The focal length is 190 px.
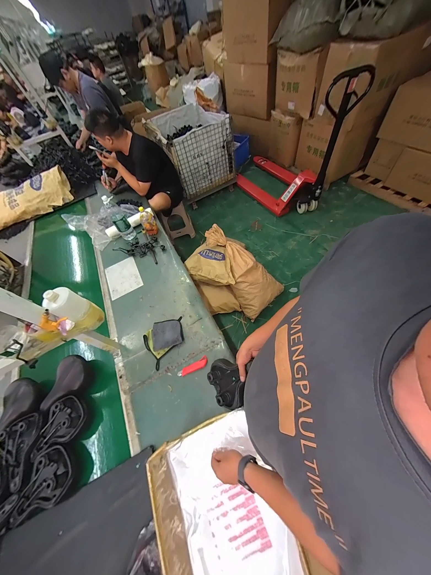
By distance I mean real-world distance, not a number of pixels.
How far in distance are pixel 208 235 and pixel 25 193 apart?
1643mm

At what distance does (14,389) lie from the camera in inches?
34.31

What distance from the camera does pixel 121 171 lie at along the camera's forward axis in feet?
5.161

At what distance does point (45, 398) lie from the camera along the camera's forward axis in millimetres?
842

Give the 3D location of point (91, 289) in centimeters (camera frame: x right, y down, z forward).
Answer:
(-122.7, 2.0, 187.5)

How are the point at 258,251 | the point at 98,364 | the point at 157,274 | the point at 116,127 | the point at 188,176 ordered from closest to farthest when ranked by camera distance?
the point at 98,364 → the point at 157,274 → the point at 116,127 → the point at 258,251 → the point at 188,176

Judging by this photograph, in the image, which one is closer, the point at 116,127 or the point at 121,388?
the point at 121,388

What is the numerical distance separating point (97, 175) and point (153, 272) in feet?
5.213

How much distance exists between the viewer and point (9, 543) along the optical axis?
0.634 meters

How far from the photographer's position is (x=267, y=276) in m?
1.603

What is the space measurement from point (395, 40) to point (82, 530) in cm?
307.3

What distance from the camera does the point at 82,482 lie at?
0.705m

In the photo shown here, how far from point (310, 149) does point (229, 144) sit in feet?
3.184

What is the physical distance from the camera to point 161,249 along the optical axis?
130.7 centimetres

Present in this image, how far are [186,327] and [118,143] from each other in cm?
157.9

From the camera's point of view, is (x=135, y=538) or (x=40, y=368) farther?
(x=40, y=368)

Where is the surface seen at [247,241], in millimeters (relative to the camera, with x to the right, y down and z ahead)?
(359, -522, 2154)

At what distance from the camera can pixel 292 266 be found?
187.2cm

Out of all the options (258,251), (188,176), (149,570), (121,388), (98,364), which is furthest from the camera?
(188,176)

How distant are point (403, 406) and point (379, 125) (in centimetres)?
275.2

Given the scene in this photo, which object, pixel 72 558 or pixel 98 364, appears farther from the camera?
pixel 98 364

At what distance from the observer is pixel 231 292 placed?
1.650m

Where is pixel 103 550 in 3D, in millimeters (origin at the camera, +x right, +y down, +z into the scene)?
(-352, 827, 596)
